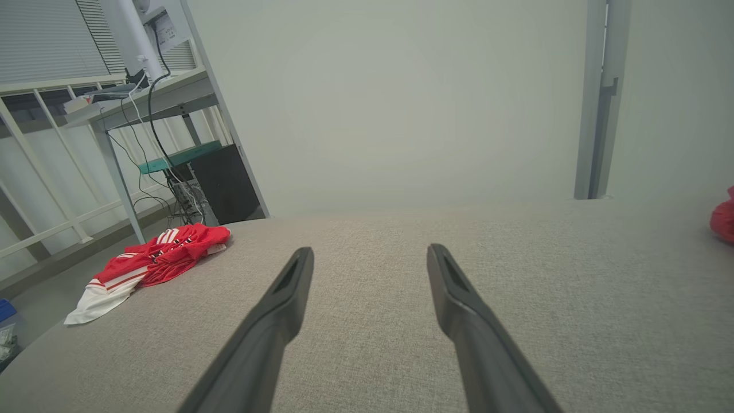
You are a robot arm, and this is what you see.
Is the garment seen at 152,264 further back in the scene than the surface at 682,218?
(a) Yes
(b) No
a

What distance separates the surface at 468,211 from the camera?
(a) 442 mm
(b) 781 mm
a

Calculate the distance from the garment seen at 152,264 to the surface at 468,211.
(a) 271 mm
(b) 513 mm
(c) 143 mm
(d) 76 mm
b

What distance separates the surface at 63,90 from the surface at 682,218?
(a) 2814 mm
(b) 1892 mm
a

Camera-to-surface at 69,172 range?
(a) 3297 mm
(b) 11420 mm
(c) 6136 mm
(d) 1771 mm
d

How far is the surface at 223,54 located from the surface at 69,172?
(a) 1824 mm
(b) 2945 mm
a

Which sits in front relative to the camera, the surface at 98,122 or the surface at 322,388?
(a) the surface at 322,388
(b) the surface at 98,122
a

